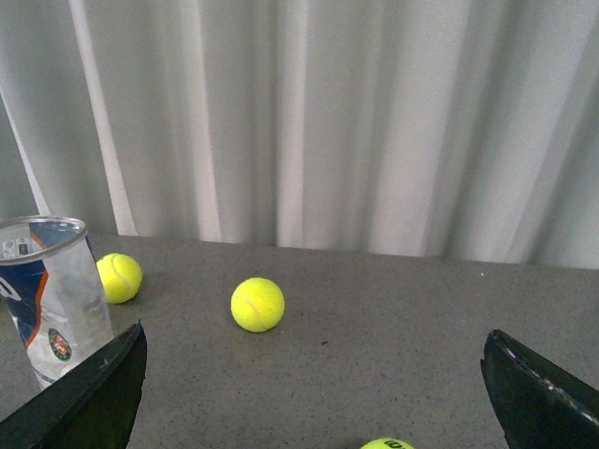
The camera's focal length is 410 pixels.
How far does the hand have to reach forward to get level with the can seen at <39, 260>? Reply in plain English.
The can seen at <39, 260> lies ahead of the gripper tips, along the gripper axis, by 6.8 inches.
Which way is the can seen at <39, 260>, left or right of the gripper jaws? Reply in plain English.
The can seen at <39, 260> lies to the gripper's left.
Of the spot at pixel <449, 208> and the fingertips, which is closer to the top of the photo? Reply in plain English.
The spot at pixel <449, 208> is nearer the top of the photo than the fingertips.
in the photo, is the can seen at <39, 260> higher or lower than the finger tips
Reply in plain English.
In the photo, the can seen at <39, 260> appears higher than the finger tips.
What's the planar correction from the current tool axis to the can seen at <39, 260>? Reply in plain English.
The sideways and vertical offset from the gripper's axis to the can seen at <39, 260> is 7.1 inches left and 3.4 inches down.
